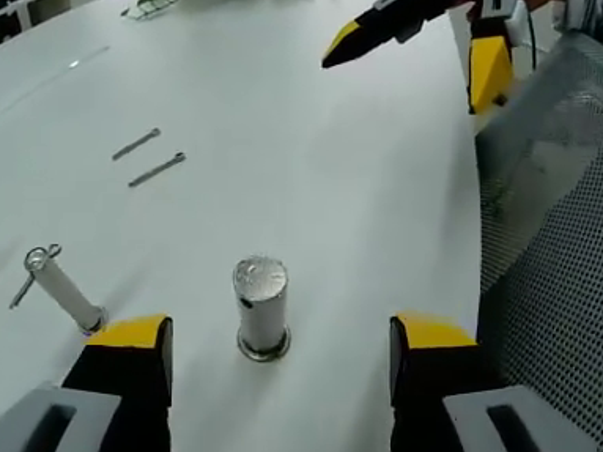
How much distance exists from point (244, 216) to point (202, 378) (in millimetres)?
111

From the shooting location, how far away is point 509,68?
142 mm

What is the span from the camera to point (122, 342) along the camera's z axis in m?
0.087

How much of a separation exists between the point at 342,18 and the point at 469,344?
2.195 feet

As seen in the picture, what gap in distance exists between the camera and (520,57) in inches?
47.84

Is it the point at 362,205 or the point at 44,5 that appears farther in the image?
the point at 44,5

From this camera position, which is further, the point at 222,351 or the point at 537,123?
the point at 537,123

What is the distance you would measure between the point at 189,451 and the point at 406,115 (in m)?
0.337

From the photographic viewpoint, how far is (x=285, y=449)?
0.130m

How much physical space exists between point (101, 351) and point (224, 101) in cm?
29.4

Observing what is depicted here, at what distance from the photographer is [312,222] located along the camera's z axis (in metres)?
0.222

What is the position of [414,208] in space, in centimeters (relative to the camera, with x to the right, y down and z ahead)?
(8.3, -1.1, 23.6)

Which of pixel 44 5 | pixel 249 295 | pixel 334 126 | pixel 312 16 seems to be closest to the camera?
pixel 249 295

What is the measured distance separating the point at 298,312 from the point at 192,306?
0.058 m

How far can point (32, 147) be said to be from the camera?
0.256 meters

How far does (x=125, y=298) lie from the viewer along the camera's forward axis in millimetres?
172

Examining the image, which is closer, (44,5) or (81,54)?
(81,54)

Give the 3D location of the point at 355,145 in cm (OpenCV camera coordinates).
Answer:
(4.7, -6.9, 28.2)

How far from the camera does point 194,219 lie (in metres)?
0.217

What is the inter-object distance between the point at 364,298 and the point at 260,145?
157 millimetres

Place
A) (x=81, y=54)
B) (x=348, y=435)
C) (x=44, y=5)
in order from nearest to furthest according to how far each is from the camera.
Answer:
1. (x=348, y=435)
2. (x=81, y=54)
3. (x=44, y=5)

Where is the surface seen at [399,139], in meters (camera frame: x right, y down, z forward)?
(0.091, -0.078, 0.293)

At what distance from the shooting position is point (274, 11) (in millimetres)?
592
